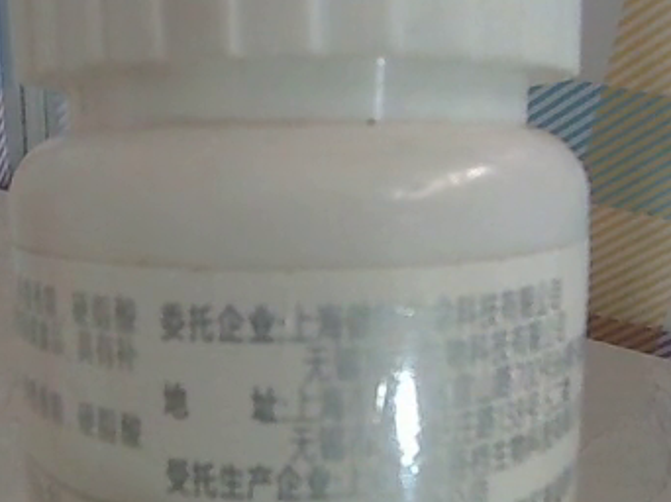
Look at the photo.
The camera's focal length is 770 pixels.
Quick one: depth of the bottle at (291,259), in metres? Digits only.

0.045

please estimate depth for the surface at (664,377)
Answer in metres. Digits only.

0.516

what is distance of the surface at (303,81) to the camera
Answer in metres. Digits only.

0.047

